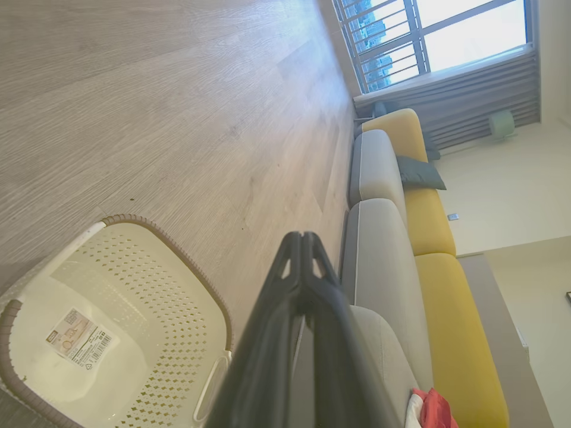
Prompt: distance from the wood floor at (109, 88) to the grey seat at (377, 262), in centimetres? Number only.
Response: 131.3

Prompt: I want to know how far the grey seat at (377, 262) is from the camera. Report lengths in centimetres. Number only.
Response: 148.1

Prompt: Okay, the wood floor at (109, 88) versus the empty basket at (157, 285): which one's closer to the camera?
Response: empty basket

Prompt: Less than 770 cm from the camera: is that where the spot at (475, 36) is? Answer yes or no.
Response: Yes

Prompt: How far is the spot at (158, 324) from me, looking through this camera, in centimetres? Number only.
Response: 54.2

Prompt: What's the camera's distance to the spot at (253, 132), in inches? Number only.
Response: 42.6

